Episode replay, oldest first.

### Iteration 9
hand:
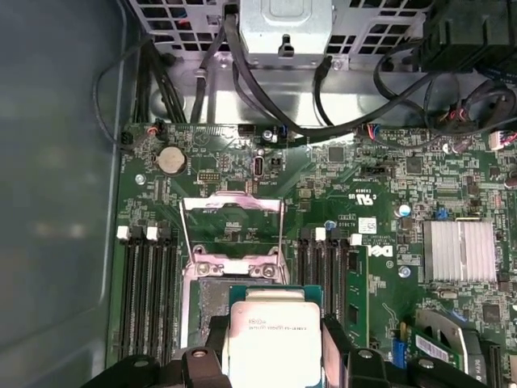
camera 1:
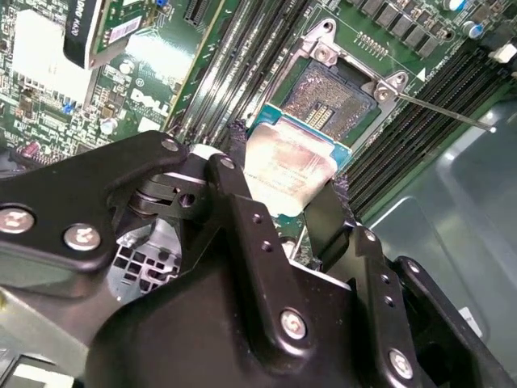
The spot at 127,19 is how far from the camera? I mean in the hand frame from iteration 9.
24.9cm.

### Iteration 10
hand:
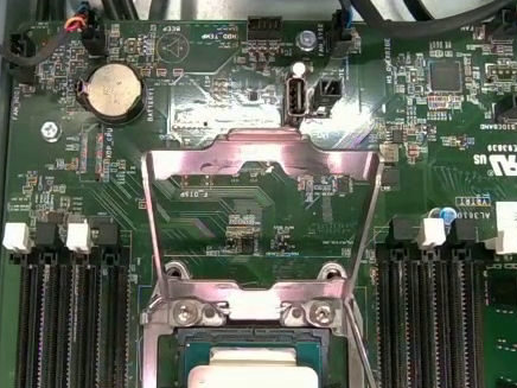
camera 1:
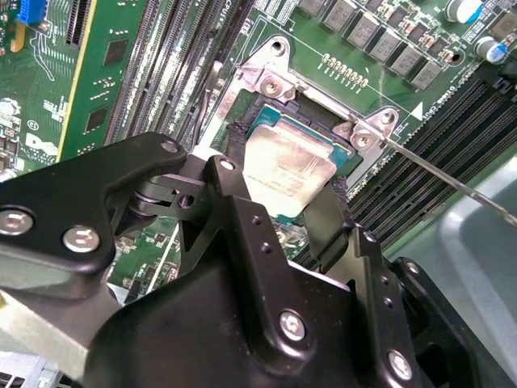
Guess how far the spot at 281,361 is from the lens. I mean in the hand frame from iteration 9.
14.6cm.

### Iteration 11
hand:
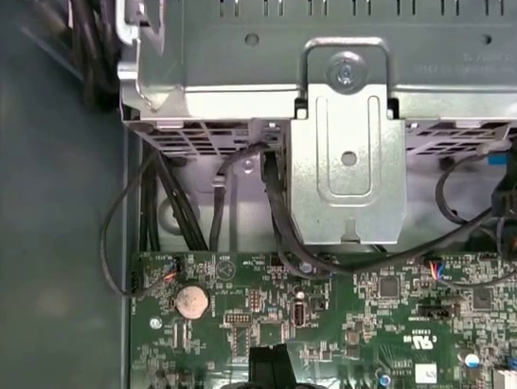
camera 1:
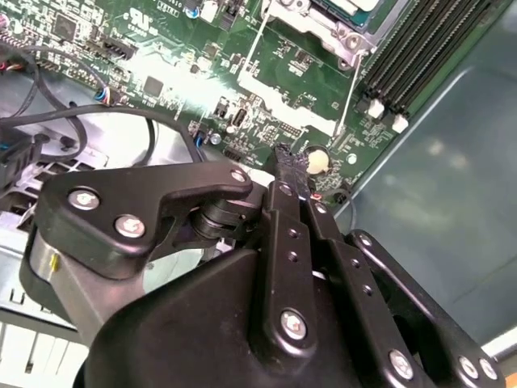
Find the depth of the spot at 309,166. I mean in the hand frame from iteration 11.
15.8cm.
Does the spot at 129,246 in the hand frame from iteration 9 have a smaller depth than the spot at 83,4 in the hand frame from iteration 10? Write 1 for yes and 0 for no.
0
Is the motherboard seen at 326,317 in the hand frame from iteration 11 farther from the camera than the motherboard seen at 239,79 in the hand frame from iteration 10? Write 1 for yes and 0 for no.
1
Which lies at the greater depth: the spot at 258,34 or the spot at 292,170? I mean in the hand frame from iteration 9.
The spot at 292,170.
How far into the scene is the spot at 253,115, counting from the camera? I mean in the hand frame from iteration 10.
17.5cm.
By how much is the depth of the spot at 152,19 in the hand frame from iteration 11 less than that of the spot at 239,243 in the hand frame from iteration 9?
12.2cm.
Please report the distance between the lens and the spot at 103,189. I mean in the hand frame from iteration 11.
20.1cm.
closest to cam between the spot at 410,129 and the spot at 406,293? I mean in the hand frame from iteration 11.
The spot at 410,129.
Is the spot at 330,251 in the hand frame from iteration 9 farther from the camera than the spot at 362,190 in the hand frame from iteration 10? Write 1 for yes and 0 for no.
1
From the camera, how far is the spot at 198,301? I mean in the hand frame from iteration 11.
22.7cm.
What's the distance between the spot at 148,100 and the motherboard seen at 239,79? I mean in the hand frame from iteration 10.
3.5cm.
